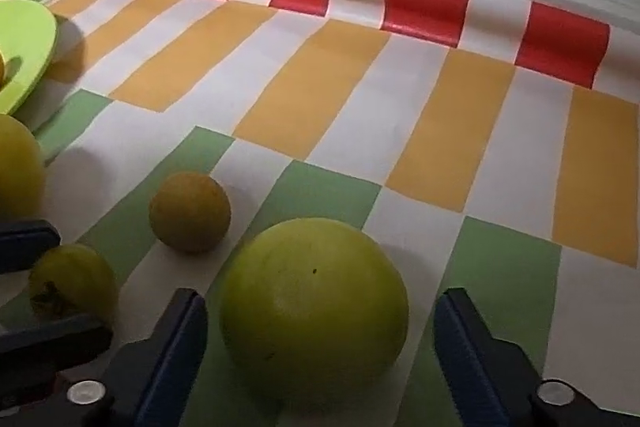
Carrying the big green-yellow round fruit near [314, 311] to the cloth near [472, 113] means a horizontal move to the right in the frame.
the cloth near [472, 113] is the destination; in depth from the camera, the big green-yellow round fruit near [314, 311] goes farther
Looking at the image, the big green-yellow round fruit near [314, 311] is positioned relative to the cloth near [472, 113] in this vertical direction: down.
